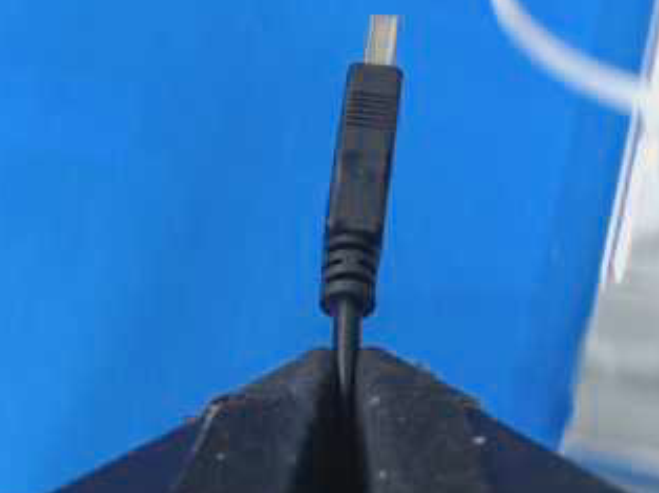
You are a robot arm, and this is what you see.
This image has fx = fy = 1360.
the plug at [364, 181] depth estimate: 167 millimeters
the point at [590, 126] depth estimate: 255 millimeters
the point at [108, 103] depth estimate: 263 millimeters
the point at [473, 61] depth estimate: 263 millimeters
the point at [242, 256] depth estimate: 246 millimeters
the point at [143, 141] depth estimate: 258 millimeters
